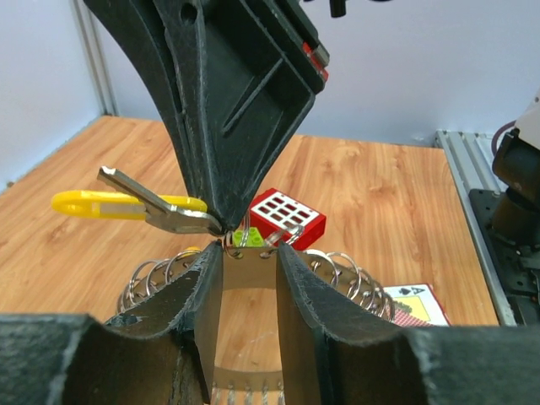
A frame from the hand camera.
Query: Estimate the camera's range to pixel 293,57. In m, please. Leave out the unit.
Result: 0.163
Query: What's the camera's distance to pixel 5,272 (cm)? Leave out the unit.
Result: 43.5
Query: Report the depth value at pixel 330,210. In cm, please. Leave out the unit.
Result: 54.0
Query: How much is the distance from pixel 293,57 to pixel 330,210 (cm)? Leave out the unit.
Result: 39.2
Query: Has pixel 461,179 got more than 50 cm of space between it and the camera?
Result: Yes.
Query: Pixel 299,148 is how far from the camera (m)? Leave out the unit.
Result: 0.683
